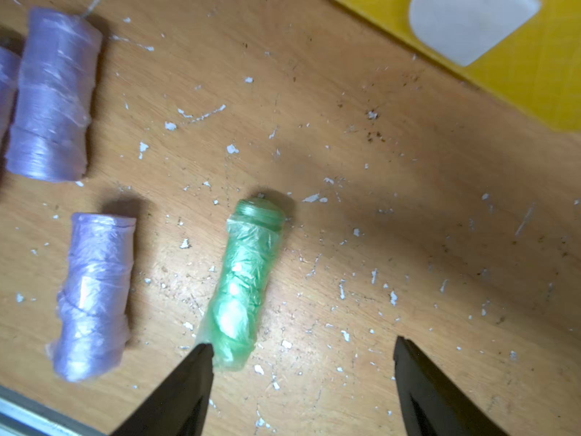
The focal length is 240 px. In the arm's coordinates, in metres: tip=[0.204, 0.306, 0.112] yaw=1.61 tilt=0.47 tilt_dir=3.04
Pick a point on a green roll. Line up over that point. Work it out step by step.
Green roll: pixel (229, 323)
Spot straight below the gripper: (290, 282)
Offset right in the picture ≈ -0.042 m
Offset up in the picture ≈ -0.017 m
Picture right, in the arm's axes = (cos(yaw), sin(yaw)) = (cos(1.61), sin(1.61)) = (-0.039, 0.999)
Picture up, in the arm's axes = (-sin(yaw), cos(yaw)) = (-0.999, -0.039)
Move = offset right * picture right + offset up * picture up = -0.042 * (-0.039, 0.999) + (-0.017) * (-0.999, -0.039) = (0.019, -0.041) m
Target = tip + move = (0.204, 0.306) + (0.019, -0.041) = (0.223, 0.265) m
Distance to move = sqrt(0.019^2 + (-0.041)^2) = 0.045 m
Lined up already (within 0.02 m)? 0.045 >= 0.02, so no
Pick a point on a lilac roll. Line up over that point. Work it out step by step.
Lilac roll: pixel (45, 155)
Spot straight below the gripper: (290, 282)
Offset right in the picture ≈ -0.160 m
Offset up in the picture ≈ 0.086 m
Picture right, in the arm's axes = (cos(yaw), sin(yaw)) = (cos(1.61), sin(1.61)) = (-0.039, 0.999)
Picture up, in the arm's axes = (-sin(yaw), cos(yaw)) = (-0.999, -0.039)
Move = offset right * picture right + offset up * picture up = -0.160 * (-0.039, 0.999) + 0.086 * (-0.999, -0.039) = (-0.080, -0.163) m
Target = tip + move = (0.204, 0.306) + (-0.080, -0.163) = (0.124, 0.143) m
Distance to move = sqrt((-0.080)^2 + (-0.163)^2) = 0.182 m
Lined up already (within 0.02 m)? 0.182 >= 0.02, so no
